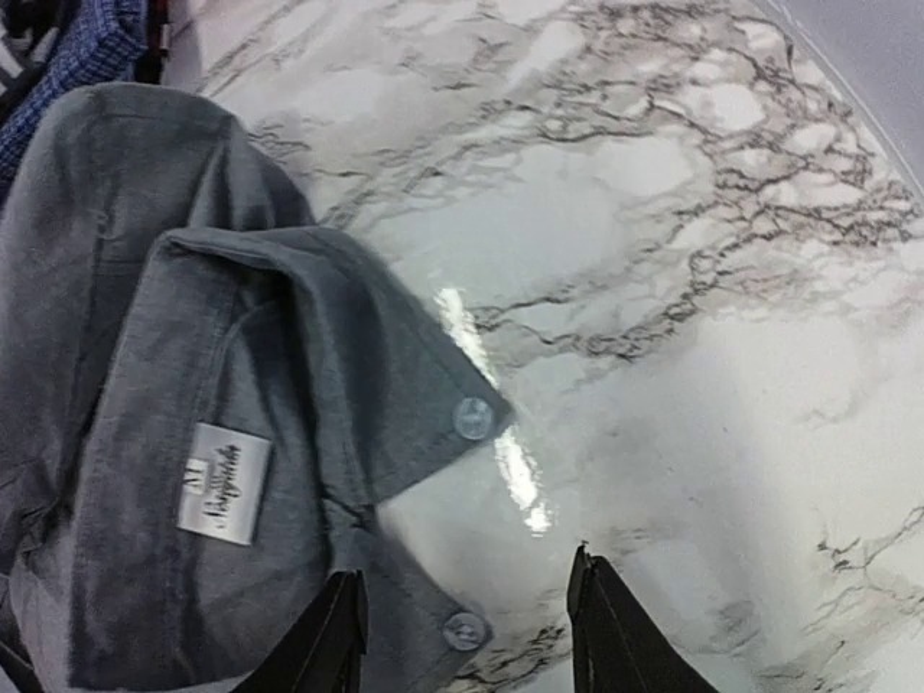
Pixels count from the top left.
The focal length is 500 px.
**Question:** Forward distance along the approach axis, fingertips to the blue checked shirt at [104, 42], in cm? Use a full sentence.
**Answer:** Along the tool axis, the blue checked shirt at [104, 42] sits beyond the tool tip by 15.0 cm.

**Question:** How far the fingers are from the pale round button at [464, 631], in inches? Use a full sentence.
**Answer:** The distance separating the pale round button at [464, 631] from the fingertips is 2.0 in.

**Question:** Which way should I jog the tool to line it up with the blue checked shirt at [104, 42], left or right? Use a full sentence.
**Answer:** The blue checked shirt at [104, 42] is positioned to the gripper's left.

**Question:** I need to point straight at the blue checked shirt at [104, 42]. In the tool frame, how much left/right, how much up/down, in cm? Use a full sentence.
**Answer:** To center the blue checked shirt at [104, 42] on the tool axis, the gripper moves 16.4 cm left and 14.2 cm up.

